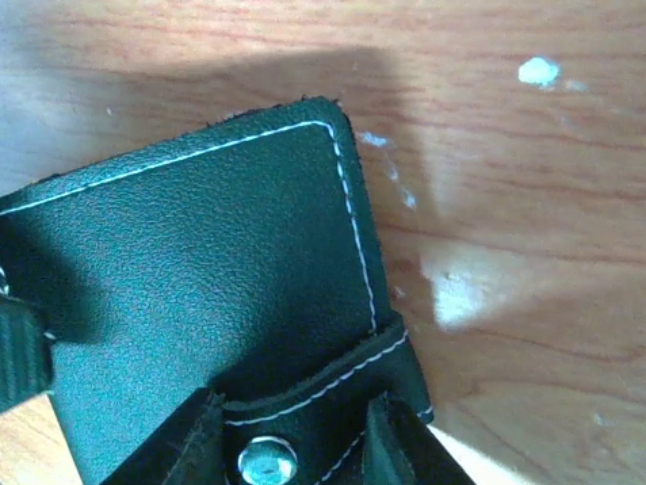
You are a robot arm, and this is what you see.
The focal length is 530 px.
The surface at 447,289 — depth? 9.2 centimeters
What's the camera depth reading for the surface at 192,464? 6.9 centimeters
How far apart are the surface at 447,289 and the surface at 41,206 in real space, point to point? 8.2 centimeters
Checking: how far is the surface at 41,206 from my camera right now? 10.5 centimeters
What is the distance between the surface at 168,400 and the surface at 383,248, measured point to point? 5.0 centimeters
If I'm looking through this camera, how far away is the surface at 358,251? 9.0 centimeters
